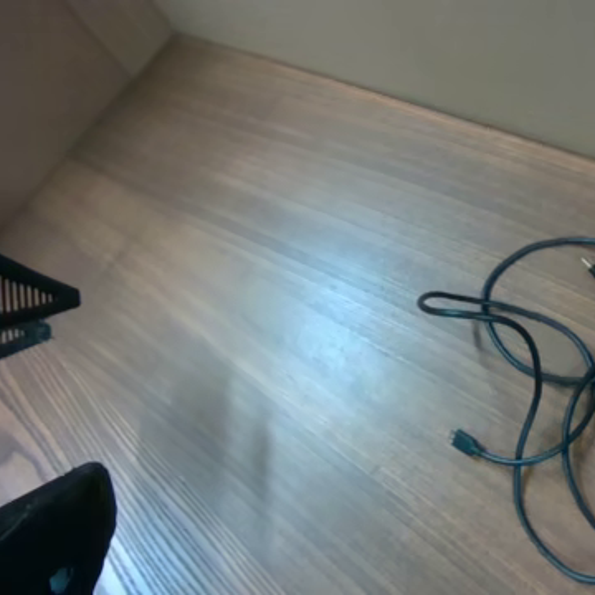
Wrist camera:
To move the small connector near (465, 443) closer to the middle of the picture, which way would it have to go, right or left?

left

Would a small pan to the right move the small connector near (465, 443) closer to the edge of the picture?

no

